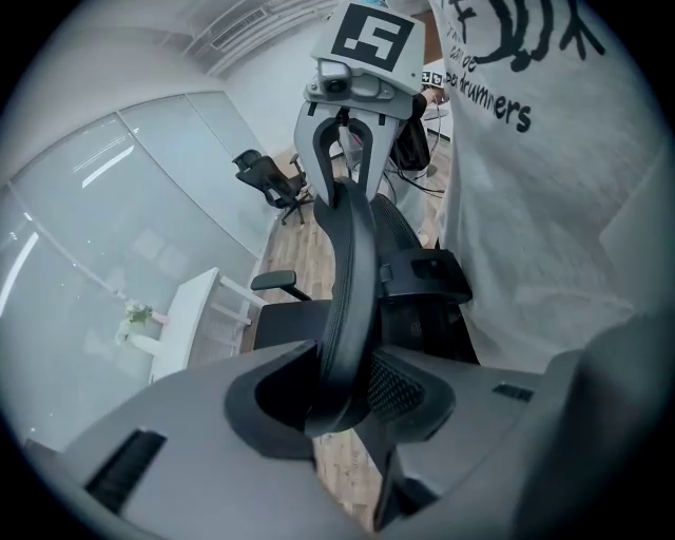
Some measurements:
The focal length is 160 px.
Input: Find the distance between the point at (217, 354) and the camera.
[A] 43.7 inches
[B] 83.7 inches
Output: A
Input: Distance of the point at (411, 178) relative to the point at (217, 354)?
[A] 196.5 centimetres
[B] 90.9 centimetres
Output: A
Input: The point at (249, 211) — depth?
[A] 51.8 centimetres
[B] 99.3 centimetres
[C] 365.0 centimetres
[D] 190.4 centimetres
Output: D
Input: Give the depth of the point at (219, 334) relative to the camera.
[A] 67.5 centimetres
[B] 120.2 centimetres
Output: B
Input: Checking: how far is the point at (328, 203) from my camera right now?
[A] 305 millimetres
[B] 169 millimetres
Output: B
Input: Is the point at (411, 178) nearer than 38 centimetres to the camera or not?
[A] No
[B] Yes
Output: A
